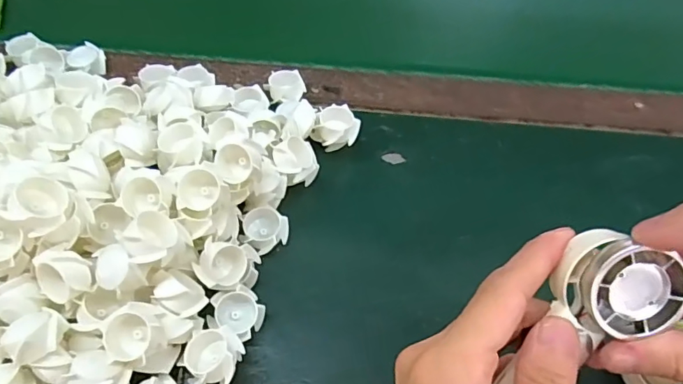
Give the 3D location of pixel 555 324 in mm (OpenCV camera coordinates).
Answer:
(82, 51, 191)

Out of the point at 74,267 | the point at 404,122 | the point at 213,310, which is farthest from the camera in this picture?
the point at 404,122

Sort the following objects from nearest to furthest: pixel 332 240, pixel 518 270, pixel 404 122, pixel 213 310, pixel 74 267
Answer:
pixel 518 270 → pixel 74 267 → pixel 213 310 → pixel 332 240 → pixel 404 122

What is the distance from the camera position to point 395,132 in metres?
0.39

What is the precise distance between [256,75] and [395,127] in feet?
0.42

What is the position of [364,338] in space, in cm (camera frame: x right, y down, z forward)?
(1.4, 9.0, 30.4)

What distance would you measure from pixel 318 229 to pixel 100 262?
13.8 centimetres

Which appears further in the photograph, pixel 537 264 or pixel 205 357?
pixel 205 357

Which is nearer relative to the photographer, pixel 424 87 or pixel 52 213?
pixel 52 213

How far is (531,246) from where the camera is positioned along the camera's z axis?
0.20 m

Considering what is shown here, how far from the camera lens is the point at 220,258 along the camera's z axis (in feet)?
1.01

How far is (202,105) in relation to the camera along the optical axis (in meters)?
0.37

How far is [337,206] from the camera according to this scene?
0.36m

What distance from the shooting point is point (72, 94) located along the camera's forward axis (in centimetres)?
33.7

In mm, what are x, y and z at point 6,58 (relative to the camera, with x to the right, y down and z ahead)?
(-272, -108, 404)

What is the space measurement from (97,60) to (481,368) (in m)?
0.38

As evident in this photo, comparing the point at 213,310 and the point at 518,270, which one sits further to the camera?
the point at 213,310

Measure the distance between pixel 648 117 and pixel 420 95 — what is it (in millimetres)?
184

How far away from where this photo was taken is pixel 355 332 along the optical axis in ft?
1.00

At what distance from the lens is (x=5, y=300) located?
0.867 ft

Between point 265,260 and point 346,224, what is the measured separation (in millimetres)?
64

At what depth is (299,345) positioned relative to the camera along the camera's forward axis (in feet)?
0.99

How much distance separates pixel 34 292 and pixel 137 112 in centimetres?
13.9
